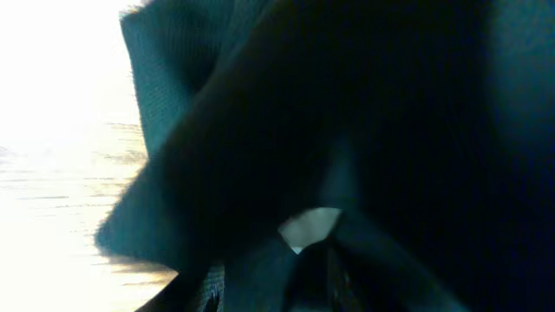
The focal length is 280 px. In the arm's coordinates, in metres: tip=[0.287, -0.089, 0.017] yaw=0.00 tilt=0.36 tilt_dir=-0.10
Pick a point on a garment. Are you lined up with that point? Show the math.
Garment: pixel (367, 105)
Where the gripper would land: (266, 238)
Gap right in the image ~ 0.038 m
Gap up in the image ~ 0.045 m
Image right, in the arm's axes = (cos(yaw), sin(yaw)) = (cos(0.00), sin(0.00)) = (1.000, 0.000)
Image up, in the arm's axes = (-sin(yaw), cos(yaw)) = (0.000, 1.000)
Move = gap right * image right + gap up * image up = 0.038 * (1.000, 0.000) + 0.045 * (0.000, 1.000) = (0.038, 0.045) m
Target = tip + move = (0.287, -0.089) + (0.038, 0.045) = (0.325, -0.044) m
Length of the move = sqrt(0.038**2 + 0.045**2) = 0.059 m
Lined up (within 0.02 m)? 0.059 >= 0.02, so no
